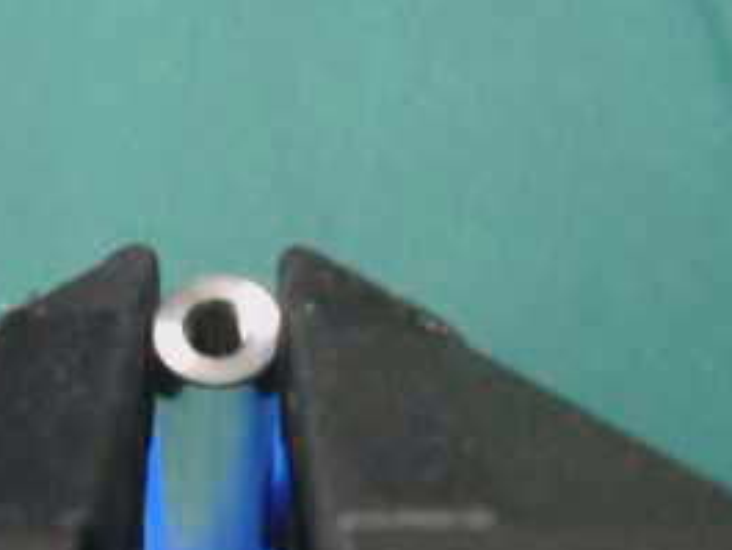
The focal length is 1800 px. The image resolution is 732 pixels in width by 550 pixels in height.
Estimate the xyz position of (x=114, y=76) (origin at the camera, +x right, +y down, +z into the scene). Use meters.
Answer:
(-0.041, -0.032, 0.289)

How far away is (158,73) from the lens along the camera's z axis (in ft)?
0.951

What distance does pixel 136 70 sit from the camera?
0.290 m

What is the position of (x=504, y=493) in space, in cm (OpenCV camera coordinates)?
(0.8, 1.2, 10.1)

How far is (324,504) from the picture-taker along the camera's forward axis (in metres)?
0.109

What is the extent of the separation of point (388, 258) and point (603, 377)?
37 millimetres

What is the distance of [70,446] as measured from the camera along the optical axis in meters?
0.107

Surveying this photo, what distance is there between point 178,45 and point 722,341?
3.88 inches

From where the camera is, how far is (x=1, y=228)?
0.274m

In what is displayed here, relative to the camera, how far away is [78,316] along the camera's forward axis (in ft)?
0.427

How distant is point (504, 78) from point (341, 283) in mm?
155

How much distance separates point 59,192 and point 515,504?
18.8 centimetres

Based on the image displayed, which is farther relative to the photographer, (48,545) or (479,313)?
(479,313)

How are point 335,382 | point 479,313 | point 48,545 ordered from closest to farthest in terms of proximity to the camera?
point 48,545 → point 335,382 → point 479,313

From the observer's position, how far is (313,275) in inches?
5.57

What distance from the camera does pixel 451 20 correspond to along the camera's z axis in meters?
0.297

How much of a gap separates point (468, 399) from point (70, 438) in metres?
0.025

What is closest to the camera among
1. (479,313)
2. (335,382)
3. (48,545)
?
(48,545)

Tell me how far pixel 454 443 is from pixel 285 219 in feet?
0.558

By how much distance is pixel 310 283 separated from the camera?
0.458 ft

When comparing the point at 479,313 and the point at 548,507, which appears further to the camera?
the point at 479,313

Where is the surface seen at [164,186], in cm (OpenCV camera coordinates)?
(-3.1, -1.4, 27.9)
